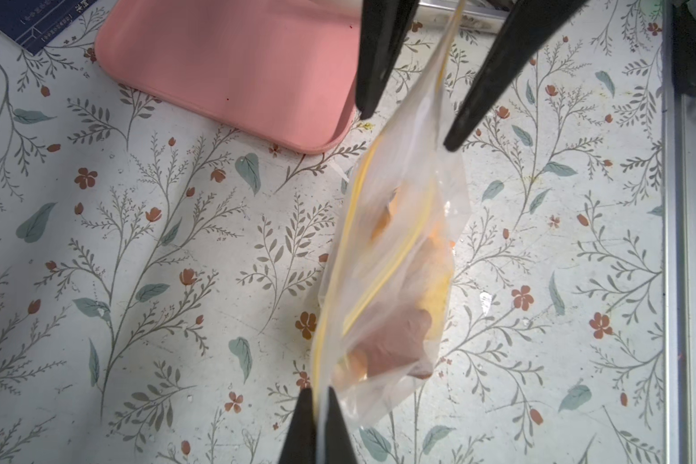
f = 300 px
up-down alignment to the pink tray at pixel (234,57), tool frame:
up by 9.7 centimeters
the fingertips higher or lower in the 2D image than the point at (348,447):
higher
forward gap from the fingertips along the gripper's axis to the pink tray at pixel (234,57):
23.7 centimeters
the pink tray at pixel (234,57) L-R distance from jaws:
left by 7.0 centimeters
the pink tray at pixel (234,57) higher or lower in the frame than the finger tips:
higher
